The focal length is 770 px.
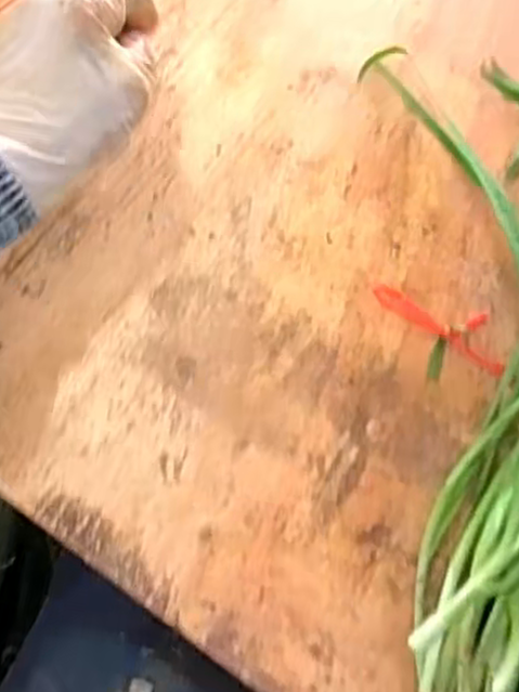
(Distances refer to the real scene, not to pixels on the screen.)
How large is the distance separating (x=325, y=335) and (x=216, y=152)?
0.106m

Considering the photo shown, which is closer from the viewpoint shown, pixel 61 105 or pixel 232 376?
pixel 61 105

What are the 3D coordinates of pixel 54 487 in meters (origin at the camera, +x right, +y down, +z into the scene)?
(-0.083, 0.055, 0.323)

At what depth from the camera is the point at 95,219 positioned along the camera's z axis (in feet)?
1.185

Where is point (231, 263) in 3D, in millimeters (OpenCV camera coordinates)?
(-13, -40, 365)

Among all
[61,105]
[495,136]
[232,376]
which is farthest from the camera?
[495,136]

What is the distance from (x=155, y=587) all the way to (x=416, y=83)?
0.907 ft

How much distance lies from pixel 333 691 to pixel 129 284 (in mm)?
173

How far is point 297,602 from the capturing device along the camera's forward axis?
0.327 meters

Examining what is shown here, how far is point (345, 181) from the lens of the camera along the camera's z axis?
15.24 inches

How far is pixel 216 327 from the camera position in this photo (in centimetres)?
35.4

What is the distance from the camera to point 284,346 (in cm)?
35.7

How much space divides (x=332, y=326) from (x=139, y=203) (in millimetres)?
107

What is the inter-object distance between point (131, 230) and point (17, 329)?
71 millimetres

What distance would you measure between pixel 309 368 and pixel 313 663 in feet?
0.357

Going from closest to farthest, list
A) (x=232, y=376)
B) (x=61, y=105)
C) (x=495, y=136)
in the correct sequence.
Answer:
(x=61, y=105), (x=232, y=376), (x=495, y=136)

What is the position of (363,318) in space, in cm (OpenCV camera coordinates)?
(4.6, -1.5, 36.6)

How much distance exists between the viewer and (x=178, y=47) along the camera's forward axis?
0.400m

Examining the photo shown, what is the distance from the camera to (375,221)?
38.2 cm

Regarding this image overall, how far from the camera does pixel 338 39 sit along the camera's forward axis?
41.5cm

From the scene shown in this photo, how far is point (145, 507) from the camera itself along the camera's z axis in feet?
1.073

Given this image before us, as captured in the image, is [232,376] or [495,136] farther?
[495,136]
